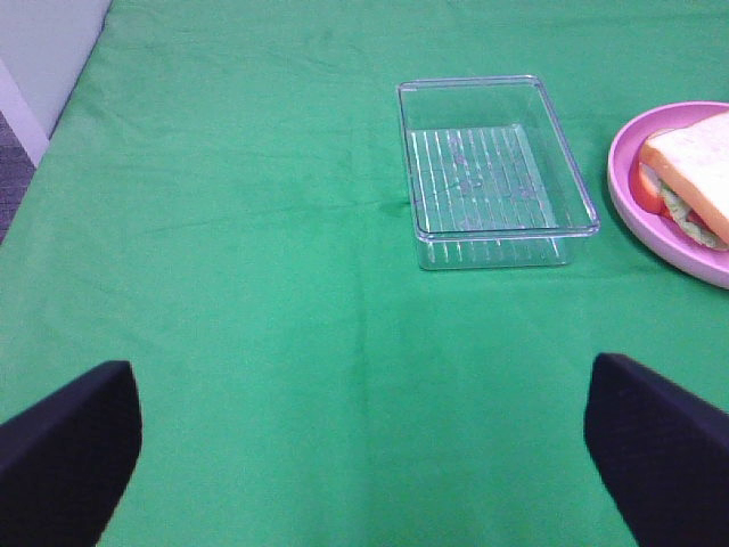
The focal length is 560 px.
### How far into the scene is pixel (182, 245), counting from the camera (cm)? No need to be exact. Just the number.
46

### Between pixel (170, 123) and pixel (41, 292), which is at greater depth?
pixel (170, 123)

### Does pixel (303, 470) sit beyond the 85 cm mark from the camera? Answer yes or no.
no

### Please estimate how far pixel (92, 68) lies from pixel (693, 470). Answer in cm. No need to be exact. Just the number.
68

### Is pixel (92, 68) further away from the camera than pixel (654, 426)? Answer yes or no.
yes

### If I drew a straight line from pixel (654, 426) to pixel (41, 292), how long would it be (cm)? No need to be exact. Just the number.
45

